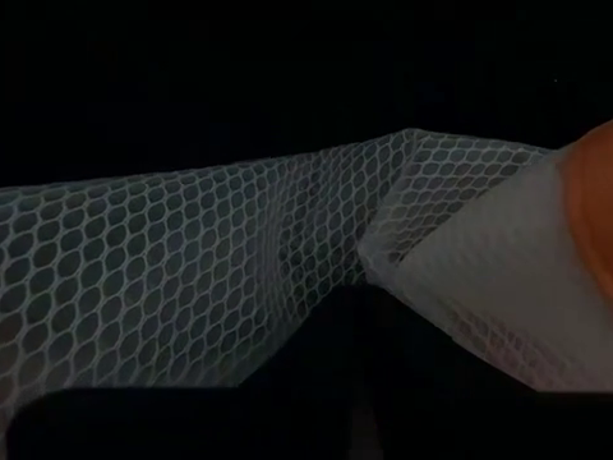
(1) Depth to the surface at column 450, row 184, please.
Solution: 0.127 meters
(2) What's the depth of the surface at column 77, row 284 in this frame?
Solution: 0.097 meters
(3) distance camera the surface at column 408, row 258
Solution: 0.120 meters
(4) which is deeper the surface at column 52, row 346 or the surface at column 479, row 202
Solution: The surface at column 479, row 202
